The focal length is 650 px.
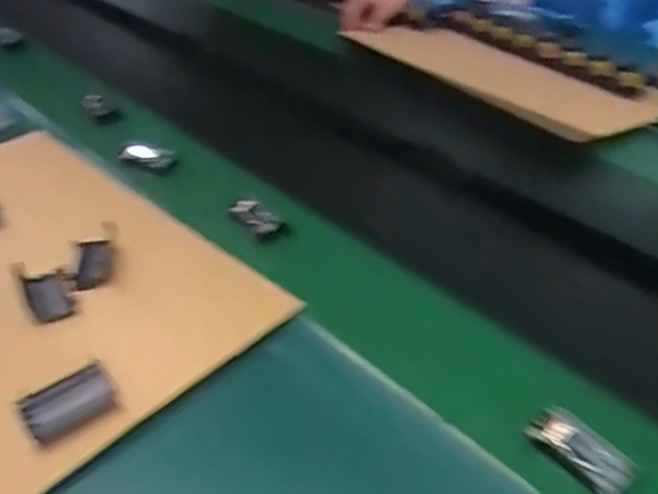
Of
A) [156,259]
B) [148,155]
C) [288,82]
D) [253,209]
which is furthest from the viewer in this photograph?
[288,82]

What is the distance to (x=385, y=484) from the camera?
484 millimetres

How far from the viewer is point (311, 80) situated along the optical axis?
3.415ft

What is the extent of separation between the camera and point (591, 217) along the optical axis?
893 millimetres

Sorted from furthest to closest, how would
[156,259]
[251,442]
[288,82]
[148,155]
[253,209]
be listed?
[288,82], [148,155], [253,209], [156,259], [251,442]

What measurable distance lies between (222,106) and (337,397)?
657 mm

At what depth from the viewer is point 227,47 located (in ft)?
3.576

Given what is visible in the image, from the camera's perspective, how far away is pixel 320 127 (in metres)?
1.032

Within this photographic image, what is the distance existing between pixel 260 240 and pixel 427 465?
315 millimetres

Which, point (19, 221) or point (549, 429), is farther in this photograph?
point (19, 221)

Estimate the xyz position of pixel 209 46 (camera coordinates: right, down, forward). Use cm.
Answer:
(-20.5, -34.4, 111.7)

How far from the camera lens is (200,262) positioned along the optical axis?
640 mm

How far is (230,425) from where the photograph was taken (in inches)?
19.26

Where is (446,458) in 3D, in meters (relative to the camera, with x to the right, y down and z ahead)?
(0.088, 0.158, 0.486)

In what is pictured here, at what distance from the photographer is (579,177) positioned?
89.6 centimetres

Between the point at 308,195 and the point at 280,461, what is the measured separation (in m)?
0.558

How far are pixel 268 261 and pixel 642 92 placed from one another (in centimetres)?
69.3

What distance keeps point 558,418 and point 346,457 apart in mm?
166

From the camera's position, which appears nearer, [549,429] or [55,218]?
[549,429]

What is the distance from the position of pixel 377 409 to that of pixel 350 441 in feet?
0.105

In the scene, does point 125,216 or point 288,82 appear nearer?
point 125,216

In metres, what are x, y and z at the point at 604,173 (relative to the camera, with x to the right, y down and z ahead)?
(0.372, -0.099, 0.883)

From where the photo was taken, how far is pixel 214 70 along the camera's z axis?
42.37 inches
